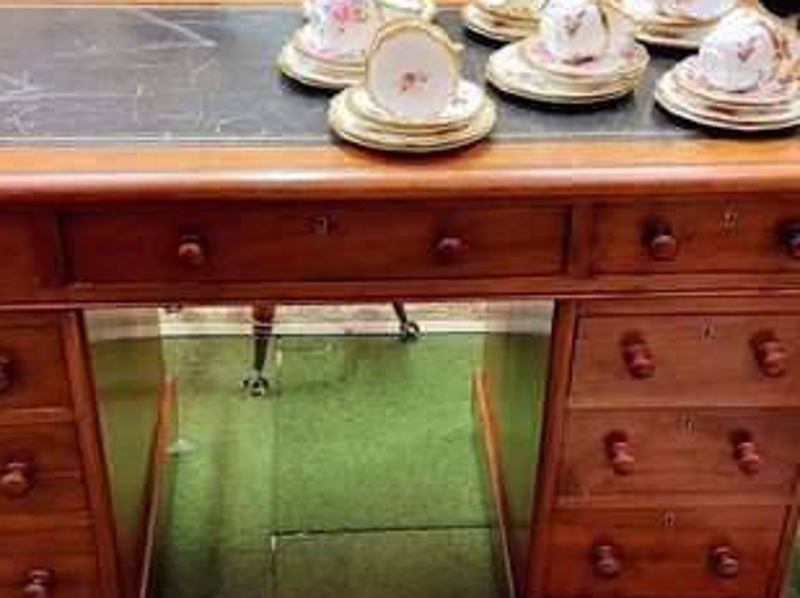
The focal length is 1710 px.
Q: Estimate the real-world distance between the desk top at (182, 112) and the porcelain saucer at (405, 135).
[A] 76 cm
[B] 24 cm
[C] 52 cm
[D] 35 cm
A: B
Q: Please tell me the depth of the mahogany writing desk as seen from the camera.
[A] 30 cm
[B] 92 cm
[C] 162 cm
[D] 52 cm
A: C
Q: is the camera less than 400 cm away from the porcelain saucer at (405, 135)
[A] Yes
[B] No
A: A
Q: Give me the range from the camera to the porcelain teacup at (752, 50).
[A] 170 cm
[B] 330 cm
A: A
